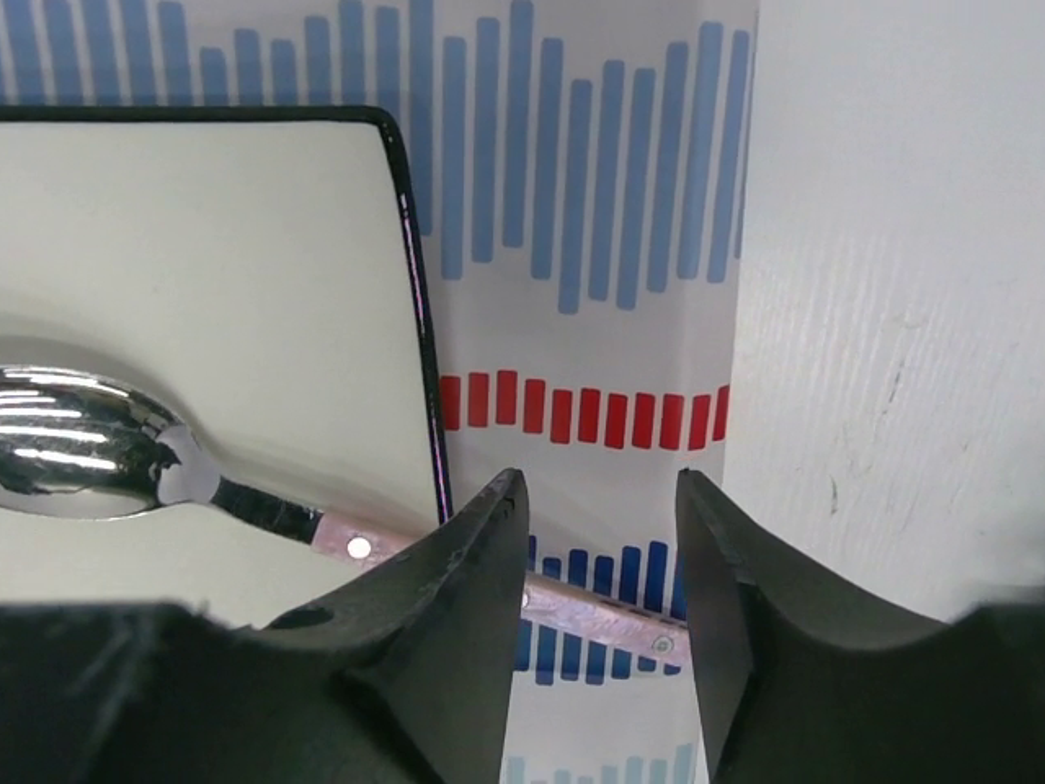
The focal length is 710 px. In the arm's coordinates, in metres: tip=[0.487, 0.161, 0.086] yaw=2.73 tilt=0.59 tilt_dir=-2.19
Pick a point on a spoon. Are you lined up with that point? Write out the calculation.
Spoon: at (48, 441)
Spot straight below the gripper: (577, 397)
Gap right in the image ≈ -0.133 m
Gap up in the image ≈ 0.001 m
Image right, in the arm's axes = (cos(yaw), sin(yaw)) = (cos(2.73), sin(2.73)) = (-0.916, 0.400)
Image up, in the arm's axes = (-sin(yaw), cos(yaw)) = (-0.400, -0.916)
Move = gap right × image right + gap up × image up = -0.133 × (-0.916, 0.400) + 0.001 × (-0.400, -0.916) = (0.121, -0.054) m
Goal = tip + move = (0.487, 0.161) + (0.121, -0.054) = (0.608, 0.107) m
Distance to move = √(0.121² + (-0.054)²) = 0.133 m
Lined up (within 0.02 m)? 0.133 ≥ 0.02, so no
